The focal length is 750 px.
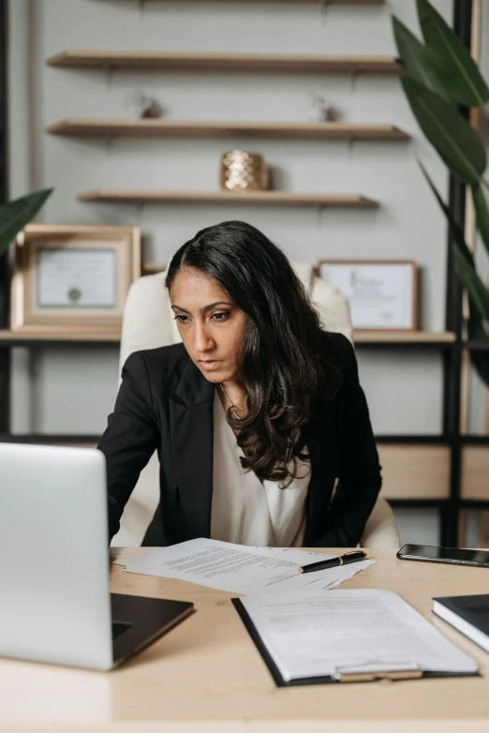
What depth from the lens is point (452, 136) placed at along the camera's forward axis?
7.36 ft

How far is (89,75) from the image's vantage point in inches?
107

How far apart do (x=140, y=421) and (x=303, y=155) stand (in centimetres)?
163

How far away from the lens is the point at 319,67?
2.66m

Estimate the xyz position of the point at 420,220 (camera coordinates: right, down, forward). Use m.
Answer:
(0.65, -0.54, 2.77)

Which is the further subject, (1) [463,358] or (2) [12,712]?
(1) [463,358]

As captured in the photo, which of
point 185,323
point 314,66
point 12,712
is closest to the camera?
point 12,712

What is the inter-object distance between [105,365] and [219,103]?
3.44 ft

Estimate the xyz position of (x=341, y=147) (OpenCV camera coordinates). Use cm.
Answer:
(36, -80, 275)

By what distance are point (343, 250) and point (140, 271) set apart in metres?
0.75

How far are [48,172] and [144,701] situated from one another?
2.38 metres

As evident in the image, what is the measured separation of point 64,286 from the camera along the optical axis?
2695mm

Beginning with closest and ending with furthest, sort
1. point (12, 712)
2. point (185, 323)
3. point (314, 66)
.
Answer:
point (12, 712) < point (185, 323) < point (314, 66)

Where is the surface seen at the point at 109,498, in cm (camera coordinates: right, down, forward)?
(-23, 23, 130)

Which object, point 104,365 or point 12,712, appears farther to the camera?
point 104,365

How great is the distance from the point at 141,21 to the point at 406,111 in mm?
1009

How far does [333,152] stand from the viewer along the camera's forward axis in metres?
2.75

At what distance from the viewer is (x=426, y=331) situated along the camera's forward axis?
110 inches

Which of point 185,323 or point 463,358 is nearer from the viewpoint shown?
point 185,323

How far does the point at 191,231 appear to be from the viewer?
2768 mm

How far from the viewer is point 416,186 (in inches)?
109

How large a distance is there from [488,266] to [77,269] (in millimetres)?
1521

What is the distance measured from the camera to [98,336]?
2.57m
